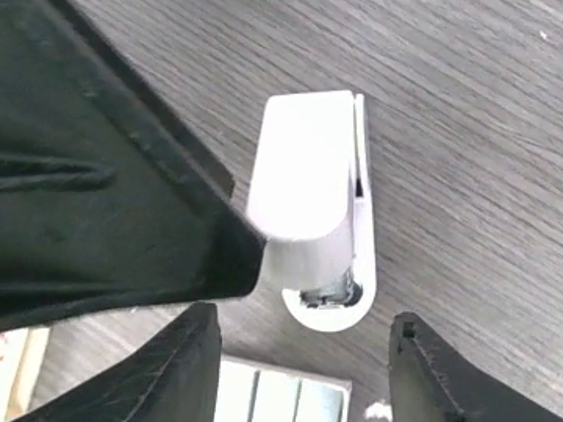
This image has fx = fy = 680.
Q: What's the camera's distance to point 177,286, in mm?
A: Approximately 120 mm.
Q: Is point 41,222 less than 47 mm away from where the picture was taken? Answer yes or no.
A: no
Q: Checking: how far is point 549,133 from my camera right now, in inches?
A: Estimated at 7.6 in.
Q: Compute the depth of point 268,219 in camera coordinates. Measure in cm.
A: 14.1 cm or so.
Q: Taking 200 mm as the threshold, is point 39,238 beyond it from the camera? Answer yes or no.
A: no
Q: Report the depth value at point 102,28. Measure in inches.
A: Looks like 8.6 in.
